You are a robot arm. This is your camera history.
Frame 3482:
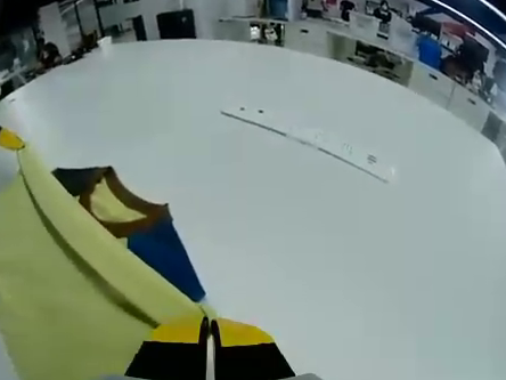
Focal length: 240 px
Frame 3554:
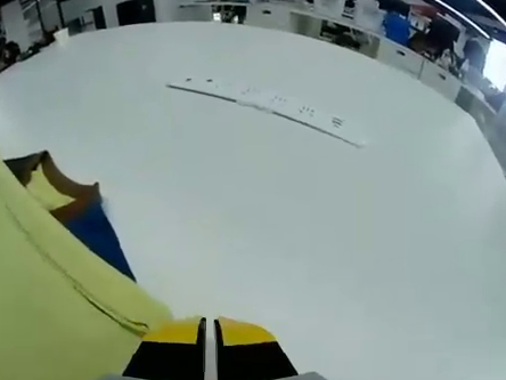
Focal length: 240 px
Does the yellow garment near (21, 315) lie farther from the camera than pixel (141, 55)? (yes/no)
No.

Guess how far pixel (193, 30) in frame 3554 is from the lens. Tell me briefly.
66.0 centimetres or so.

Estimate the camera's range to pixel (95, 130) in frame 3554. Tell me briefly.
25.4 centimetres, roughly.

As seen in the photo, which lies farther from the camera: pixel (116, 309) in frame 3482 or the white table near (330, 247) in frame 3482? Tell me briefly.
The white table near (330, 247) in frame 3482 is farther.

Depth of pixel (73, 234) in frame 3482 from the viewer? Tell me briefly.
I'd say 17.4 centimetres.

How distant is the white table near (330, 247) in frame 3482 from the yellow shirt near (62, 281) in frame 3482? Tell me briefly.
Looks like 25.1 centimetres.

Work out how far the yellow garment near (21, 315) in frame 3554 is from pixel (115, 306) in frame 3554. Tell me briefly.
Close to 9.0 centimetres.

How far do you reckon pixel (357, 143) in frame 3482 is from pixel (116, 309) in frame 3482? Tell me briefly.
Around 38.2 centimetres.

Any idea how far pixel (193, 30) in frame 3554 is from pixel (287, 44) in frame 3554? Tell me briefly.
Somewhere around 32.3 centimetres.

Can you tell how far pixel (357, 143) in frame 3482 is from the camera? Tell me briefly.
35.8 centimetres from the camera.

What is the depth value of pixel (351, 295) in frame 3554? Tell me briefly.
That's 15.2 centimetres.

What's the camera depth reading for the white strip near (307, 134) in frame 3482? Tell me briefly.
36.3 centimetres, roughly.

